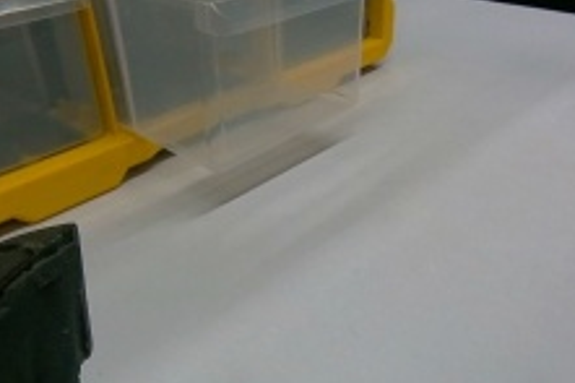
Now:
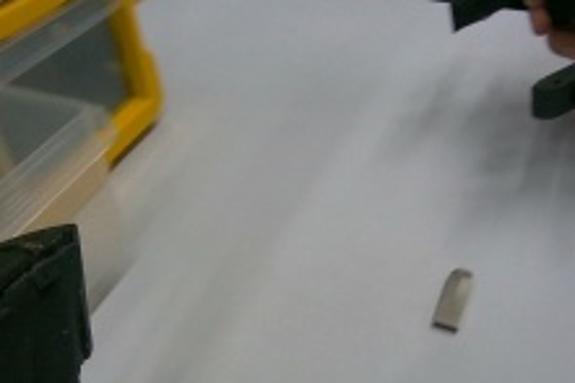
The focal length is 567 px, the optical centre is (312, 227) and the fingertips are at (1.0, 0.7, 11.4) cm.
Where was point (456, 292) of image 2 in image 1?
out of view
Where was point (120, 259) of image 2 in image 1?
[340, 131]
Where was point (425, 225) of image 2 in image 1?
out of view
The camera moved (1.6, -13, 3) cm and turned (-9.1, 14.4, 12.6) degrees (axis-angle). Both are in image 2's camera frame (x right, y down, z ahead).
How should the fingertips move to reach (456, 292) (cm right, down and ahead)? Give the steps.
In image 1: out of view, so can't triangulate
Depth: about 28.9 cm
Right of the camera = (x - centre x) * depth / focal length = (456 - 312) * 28.9 / 567 = 7.3 cm
Down from the camera = (y - centre y) * depth / focal length = (292 - 227) * 28.9 / 567 = 3.3 cm
From the fingertips = (right, down, depth) - fingertips = (7.3, 3.3, 28.9) - (1.0, 0.7, 11.4) = (6.3, 2.6, 17.5) cm
Is that point where the fingertips would close? no
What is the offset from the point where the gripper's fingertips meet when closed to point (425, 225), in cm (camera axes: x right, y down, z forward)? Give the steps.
In image 1: out of view, so can't triangulate
Depth: about 32.8 cm
Right of the camera = (x - centre x) * depth / focal length = (425 - 312) * 32.8 / 567 = 6.5 cm
Down from the camera = (y - centre y) * depth / focal length = (225 - 227) * 32.8 / 567 = -0.1 cm
From the fingertips = (right, down, depth) - fingertips = (6.5, -0.1, 32.8) - (1.0, 0.7, 11.4) = (5.5, -0.8, 21.4) cm
Is that point where the fingertips would close? no
